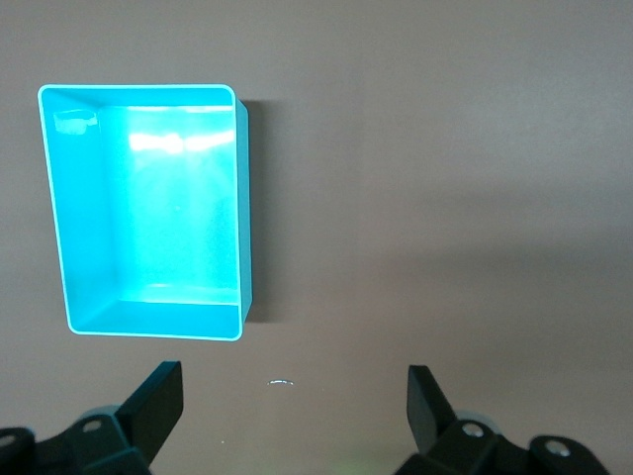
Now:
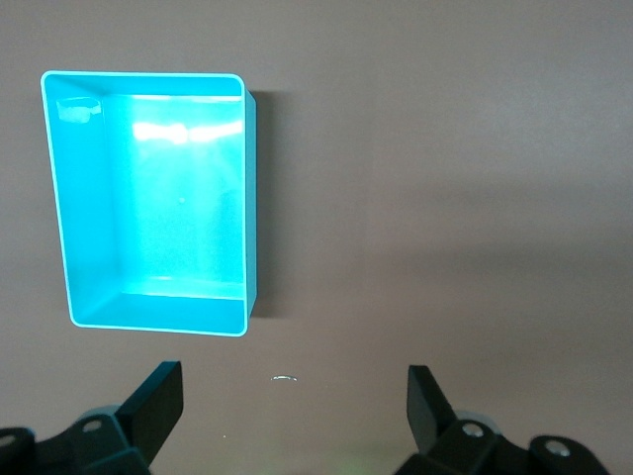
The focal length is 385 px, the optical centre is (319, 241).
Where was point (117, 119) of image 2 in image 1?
[112, 130]
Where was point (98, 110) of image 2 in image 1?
[94, 122]
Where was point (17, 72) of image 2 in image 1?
[15, 87]
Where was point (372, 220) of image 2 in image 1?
[363, 224]
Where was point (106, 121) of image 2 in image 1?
[102, 132]
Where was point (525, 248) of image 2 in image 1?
[515, 250]
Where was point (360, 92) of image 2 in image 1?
[349, 100]
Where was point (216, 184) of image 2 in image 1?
[210, 192]
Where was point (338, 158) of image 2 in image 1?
[329, 165]
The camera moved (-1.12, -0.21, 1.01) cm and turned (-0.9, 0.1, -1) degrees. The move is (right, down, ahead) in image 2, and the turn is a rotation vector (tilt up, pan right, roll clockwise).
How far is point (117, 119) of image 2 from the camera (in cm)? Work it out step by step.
In image 1: (112, 130)
Lens distortion: small
Without the rotation = (112, 130) rotated by (0.9, -0.1, 1) degrees = (112, 120)
Parallax in x = 112 - 117 = -5 px, too small to triangulate
Depth: about 54.4 cm
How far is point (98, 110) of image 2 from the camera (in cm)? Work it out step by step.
In image 1: (94, 122)
Lens distortion: small
Without the rotation = (94, 122) rotated by (0.9, -0.1, 1) degrees = (94, 111)
Parallax in x = 94 - 98 = -4 px, too small to triangulate
Depth: about 53.3 cm
